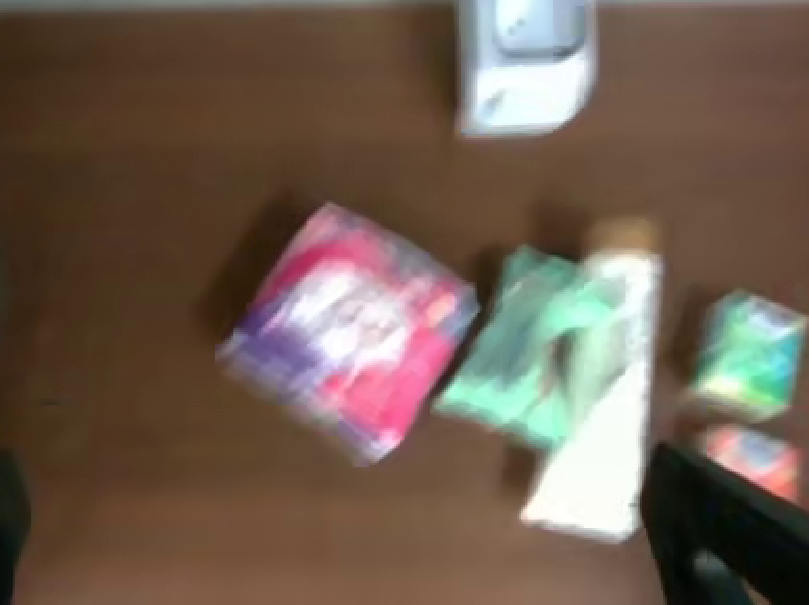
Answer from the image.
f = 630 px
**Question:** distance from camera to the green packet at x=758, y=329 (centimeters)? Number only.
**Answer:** 43.8

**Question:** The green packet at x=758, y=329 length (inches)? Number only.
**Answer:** 3.3

